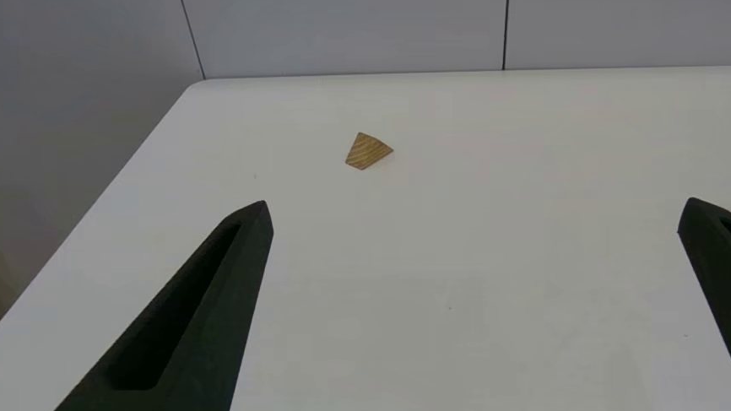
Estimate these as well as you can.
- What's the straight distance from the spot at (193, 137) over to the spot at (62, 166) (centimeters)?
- Looks like 37.2 centimeters.
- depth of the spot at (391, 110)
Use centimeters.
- Roughly 63.9 centimeters from the viewpoint.
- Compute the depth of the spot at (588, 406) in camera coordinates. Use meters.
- It's about 0.303 meters away.
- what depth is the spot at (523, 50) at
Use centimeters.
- Looks like 69.5 centimeters.
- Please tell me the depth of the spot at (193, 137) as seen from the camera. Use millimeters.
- 628 millimeters.
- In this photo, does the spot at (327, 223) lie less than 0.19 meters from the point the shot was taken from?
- No.
